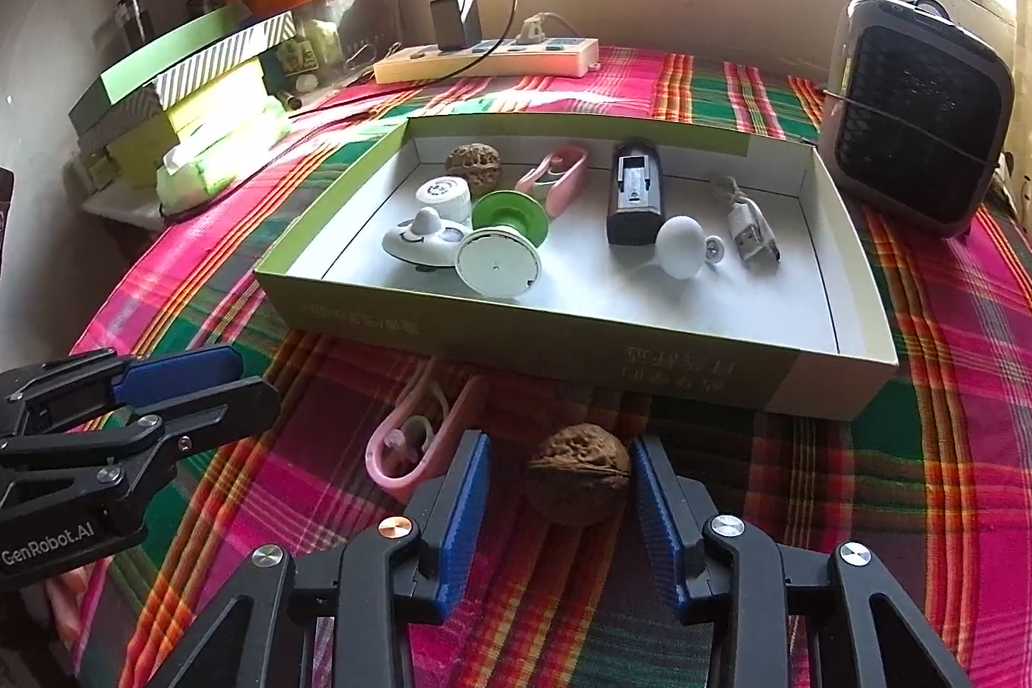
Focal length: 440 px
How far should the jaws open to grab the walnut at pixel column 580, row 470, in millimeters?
26 millimeters
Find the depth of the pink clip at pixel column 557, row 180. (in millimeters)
216 millimeters
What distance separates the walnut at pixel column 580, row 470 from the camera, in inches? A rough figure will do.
4 inches
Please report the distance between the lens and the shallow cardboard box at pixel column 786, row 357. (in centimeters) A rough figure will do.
11 centimeters
